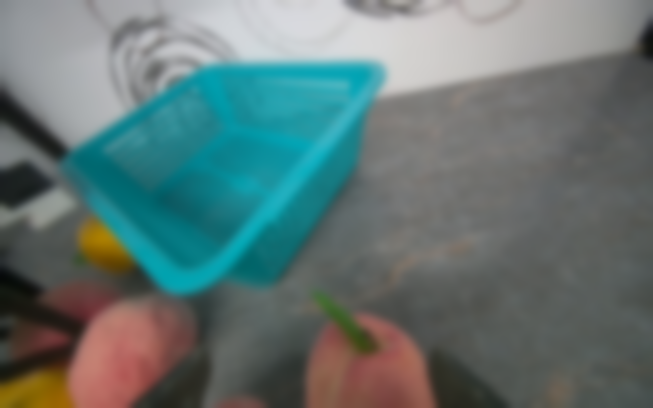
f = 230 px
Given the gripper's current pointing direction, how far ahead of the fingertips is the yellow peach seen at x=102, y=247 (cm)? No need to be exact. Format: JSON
{"result_cm": 14}

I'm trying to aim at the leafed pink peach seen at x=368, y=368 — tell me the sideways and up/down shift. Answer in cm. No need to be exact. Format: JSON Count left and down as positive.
{"left_cm": -2, "down_cm": 3}

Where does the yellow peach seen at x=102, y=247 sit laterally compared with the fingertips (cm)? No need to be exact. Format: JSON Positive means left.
{"left_cm": 24}

